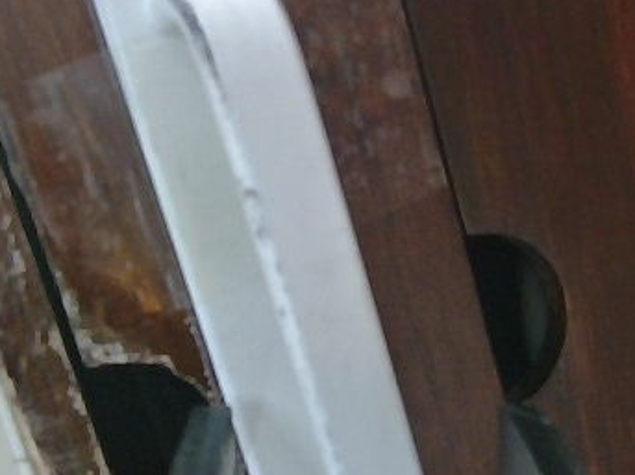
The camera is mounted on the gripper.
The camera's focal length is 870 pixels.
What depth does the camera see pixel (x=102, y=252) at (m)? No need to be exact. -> 0.15 m
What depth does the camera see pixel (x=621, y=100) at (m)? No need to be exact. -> 0.19 m
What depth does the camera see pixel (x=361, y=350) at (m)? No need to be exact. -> 0.13 m
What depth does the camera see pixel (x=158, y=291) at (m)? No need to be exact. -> 0.16 m
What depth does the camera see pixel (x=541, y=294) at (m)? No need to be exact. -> 0.18 m
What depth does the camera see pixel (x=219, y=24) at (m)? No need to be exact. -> 0.12 m
